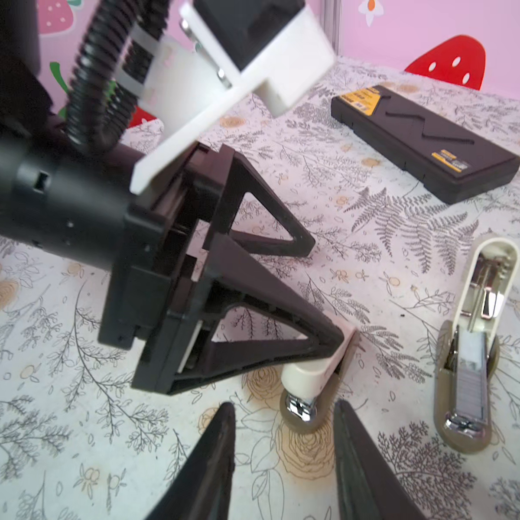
Query: Which side of the frame, right or left, is free of the black case near x=458, y=163?
Result: left
Query: Would rotating the camera to the left push the black case near x=458, y=163 further from the centre of view?
Result: yes
